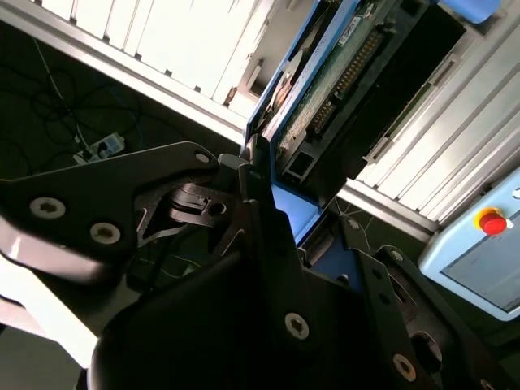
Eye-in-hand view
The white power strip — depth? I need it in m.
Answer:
1.333 metres
